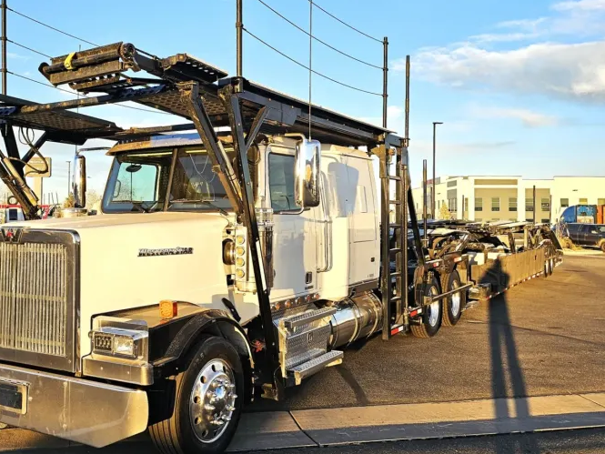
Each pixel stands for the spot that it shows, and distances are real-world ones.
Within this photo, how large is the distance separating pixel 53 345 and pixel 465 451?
10.1ft

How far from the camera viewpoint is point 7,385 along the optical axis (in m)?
4.05

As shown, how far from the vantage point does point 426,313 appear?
30.2ft

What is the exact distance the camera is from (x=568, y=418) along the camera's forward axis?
5881mm

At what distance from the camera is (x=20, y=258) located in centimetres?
420

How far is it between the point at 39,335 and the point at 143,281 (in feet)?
2.54

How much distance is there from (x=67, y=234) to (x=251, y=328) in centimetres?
195

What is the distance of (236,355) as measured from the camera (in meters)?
4.68

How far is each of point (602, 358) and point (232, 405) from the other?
18.4 feet

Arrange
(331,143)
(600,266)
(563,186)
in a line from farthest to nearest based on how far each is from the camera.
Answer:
1. (563,186)
2. (600,266)
3. (331,143)

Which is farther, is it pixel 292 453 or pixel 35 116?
pixel 35 116

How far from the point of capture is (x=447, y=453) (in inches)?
193

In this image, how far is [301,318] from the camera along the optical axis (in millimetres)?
5686

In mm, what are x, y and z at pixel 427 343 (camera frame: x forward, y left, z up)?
(9015, -1680, -1583)

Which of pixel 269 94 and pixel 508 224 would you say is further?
pixel 508 224

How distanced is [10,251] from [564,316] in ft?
32.8

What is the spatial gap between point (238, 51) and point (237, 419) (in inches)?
118

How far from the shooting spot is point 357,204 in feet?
23.3

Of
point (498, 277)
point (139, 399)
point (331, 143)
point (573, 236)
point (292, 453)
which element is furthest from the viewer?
point (573, 236)

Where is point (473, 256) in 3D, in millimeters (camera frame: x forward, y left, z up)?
(11974, -3068, -515)

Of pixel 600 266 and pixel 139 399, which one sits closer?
pixel 139 399

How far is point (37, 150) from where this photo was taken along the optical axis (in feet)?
20.2

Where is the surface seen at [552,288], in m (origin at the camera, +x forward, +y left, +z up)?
(15.83, -5.86, -1.44)
